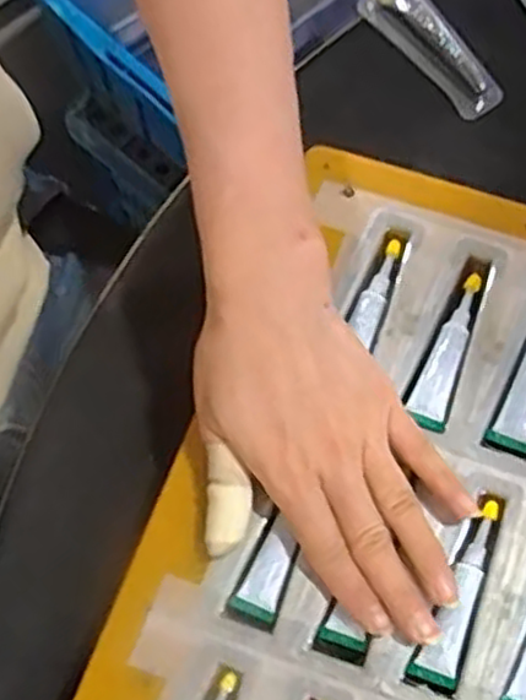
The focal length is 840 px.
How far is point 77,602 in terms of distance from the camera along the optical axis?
401 millimetres

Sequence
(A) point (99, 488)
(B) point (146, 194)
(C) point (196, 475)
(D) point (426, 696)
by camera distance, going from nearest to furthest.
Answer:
1. (D) point (426, 696)
2. (C) point (196, 475)
3. (A) point (99, 488)
4. (B) point (146, 194)

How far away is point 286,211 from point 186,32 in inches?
3.17

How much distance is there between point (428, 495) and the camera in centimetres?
36.0

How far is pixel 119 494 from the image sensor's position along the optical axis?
1.393 ft

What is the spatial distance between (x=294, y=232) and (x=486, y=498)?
0.15m

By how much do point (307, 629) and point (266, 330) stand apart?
5.13 inches

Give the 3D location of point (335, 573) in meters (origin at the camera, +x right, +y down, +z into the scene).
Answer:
(0.031, 0.096, 0.348)

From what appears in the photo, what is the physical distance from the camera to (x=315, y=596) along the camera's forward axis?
357 millimetres

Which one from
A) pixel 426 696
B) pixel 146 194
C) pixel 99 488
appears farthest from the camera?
pixel 146 194

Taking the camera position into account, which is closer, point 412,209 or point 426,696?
point 426,696

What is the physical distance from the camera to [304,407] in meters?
0.35

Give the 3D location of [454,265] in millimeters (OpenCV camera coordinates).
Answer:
(97, -42, 426)

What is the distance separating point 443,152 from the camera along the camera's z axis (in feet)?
1.68

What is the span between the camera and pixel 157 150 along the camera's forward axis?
86.1cm

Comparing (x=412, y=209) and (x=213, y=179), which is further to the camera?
(x=412, y=209)

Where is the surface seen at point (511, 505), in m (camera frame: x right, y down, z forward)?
(0.113, 0.070, 0.367)

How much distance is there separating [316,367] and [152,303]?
14.2 centimetres

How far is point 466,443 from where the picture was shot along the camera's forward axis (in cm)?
38.3

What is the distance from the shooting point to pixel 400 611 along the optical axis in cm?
33.7

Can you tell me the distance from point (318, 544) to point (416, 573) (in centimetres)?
4.4

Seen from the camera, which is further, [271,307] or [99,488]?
[99,488]

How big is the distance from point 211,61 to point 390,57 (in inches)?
8.02
